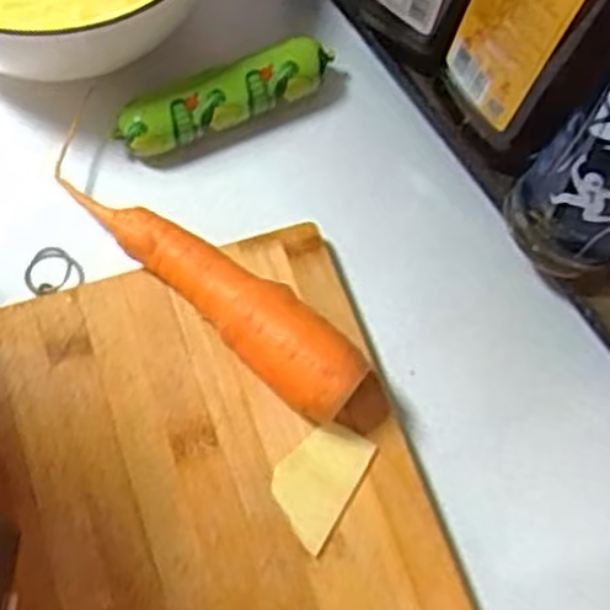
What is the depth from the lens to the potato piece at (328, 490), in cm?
43.8
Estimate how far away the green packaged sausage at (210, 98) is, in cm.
52.4
